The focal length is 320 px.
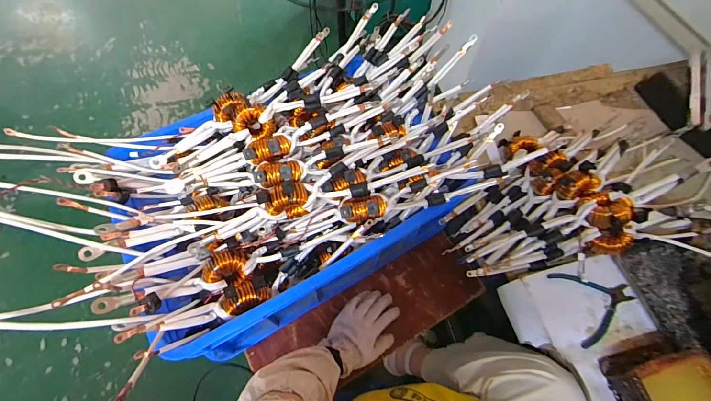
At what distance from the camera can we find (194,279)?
53.1 centimetres

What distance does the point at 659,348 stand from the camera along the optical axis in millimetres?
534

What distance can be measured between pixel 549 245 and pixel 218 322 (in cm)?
62.0

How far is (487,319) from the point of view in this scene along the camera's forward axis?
1119 millimetres

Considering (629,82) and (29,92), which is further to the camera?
(29,92)

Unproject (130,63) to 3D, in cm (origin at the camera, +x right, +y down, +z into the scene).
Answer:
(-148.6, -90.4, 211.8)

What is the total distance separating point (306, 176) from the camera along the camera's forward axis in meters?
0.595

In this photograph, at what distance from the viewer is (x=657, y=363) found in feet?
1.582

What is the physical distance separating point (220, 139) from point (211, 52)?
1.903 metres

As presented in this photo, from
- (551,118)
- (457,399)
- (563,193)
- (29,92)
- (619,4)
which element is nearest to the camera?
(457,399)

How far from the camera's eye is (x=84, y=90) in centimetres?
198.7

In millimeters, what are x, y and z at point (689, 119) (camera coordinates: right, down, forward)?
(856, -207, 812)

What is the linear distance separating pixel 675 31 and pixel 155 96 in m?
2.453

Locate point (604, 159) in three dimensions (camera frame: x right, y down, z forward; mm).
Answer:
(508, -83, 649)

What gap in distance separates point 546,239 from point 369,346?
1.319 ft

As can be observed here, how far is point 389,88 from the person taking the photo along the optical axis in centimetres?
67.7

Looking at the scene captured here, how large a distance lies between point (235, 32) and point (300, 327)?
7.836 ft

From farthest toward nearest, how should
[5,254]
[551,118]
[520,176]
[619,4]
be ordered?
[5,254]
[619,4]
[551,118]
[520,176]

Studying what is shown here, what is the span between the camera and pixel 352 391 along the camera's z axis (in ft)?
3.561

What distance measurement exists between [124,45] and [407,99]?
8.215 ft

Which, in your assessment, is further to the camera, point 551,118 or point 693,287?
point 551,118

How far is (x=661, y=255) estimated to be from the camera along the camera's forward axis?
639mm
